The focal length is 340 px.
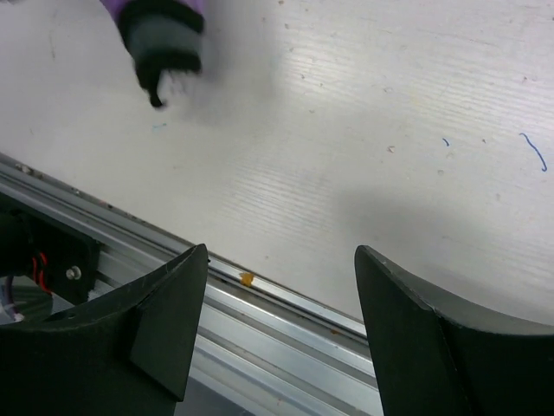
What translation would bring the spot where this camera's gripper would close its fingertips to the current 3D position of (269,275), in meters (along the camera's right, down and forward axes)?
(-0.009, 0.028, 0.105)

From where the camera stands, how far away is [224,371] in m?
0.280

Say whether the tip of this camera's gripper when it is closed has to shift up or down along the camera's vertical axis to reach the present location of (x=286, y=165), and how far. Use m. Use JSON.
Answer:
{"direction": "up", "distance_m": 0.051}

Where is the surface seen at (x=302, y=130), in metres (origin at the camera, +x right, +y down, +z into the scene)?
(0.012, -0.056, 0.230)

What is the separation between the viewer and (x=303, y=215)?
0.238 m

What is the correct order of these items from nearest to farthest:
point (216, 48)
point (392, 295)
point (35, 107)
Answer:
point (392, 295), point (216, 48), point (35, 107)

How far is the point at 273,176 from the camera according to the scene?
24.3 centimetres

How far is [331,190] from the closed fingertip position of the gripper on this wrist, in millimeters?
91

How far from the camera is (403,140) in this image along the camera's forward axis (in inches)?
8.11

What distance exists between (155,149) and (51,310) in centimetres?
23.2

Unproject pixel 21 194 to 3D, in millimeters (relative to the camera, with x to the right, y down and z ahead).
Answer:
(-274, -20, 350)

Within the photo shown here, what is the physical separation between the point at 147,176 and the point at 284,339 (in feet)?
0.573

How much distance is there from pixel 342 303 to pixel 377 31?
17.6 cm

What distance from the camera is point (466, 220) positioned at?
0.650 ft

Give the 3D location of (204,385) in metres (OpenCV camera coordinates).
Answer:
(-0.069, 0.149, 0.293)

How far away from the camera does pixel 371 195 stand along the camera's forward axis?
21.8cm

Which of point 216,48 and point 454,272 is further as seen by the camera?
point 216,48

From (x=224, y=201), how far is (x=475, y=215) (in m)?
0.170

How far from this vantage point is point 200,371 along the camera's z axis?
29.1cm

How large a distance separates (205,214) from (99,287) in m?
0.148

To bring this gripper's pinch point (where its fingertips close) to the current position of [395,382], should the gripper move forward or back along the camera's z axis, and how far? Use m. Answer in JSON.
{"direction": "back", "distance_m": 0.051}

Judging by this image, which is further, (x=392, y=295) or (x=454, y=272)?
(x=454, y=272)

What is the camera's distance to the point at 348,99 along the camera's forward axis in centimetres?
21.6

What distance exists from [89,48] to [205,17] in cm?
12.3

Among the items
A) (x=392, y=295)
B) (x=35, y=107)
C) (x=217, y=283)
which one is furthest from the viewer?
(x=35, y=107)

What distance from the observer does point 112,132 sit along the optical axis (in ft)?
0.978
